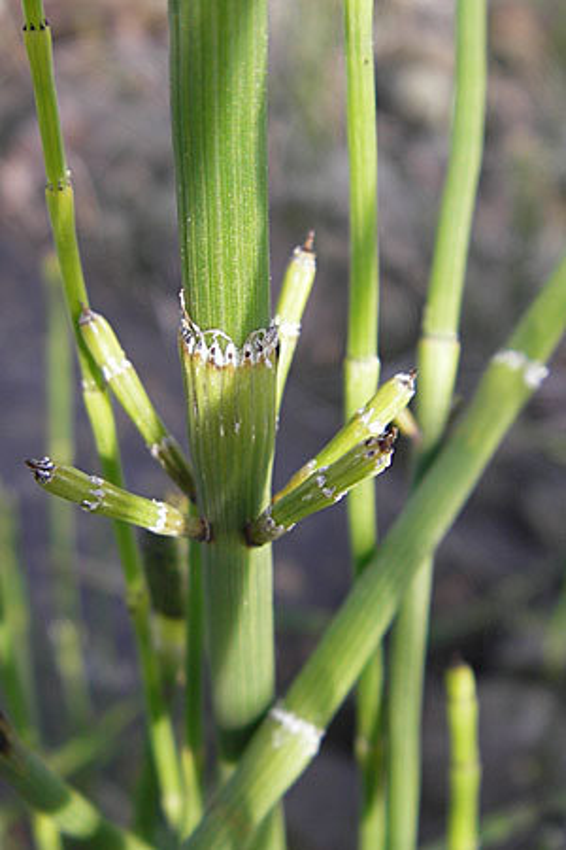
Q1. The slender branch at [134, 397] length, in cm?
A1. 1.9

